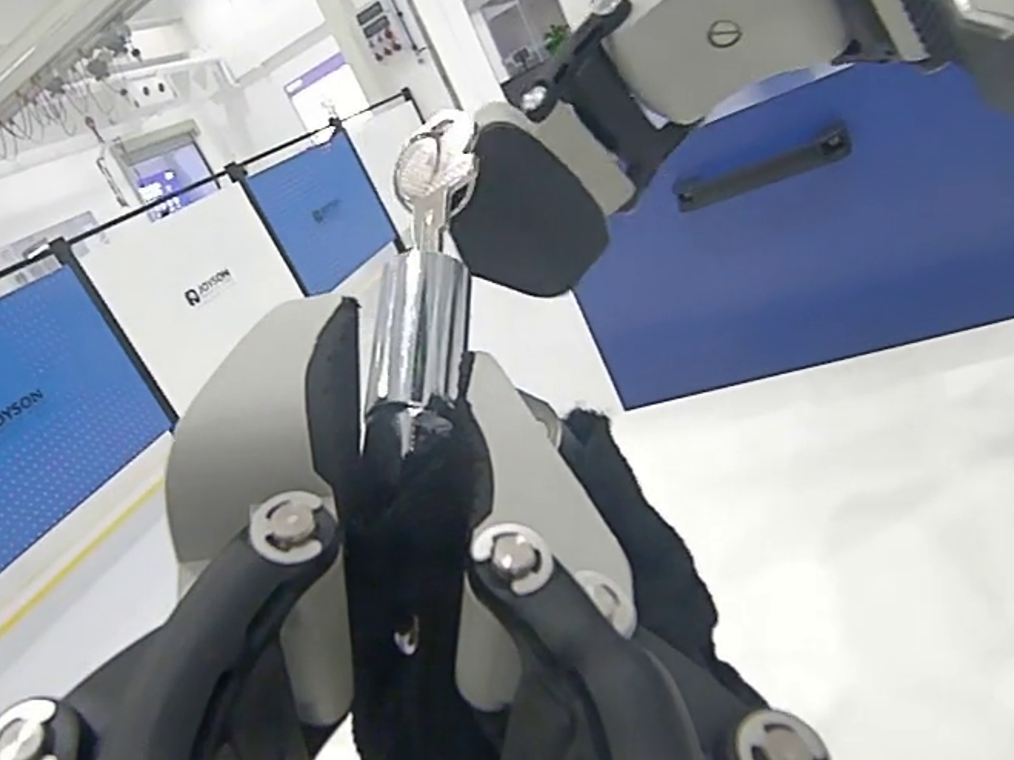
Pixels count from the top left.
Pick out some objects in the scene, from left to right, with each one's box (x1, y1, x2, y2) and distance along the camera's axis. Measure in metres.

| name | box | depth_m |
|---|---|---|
| white partition panel | [82, 188, 300, 411] | 4.219 |
| blue partition panel | [248, 134, 394, 295] | 5.206 |
| white partition panel | [345, 102, 420, 240] | 5.819 |

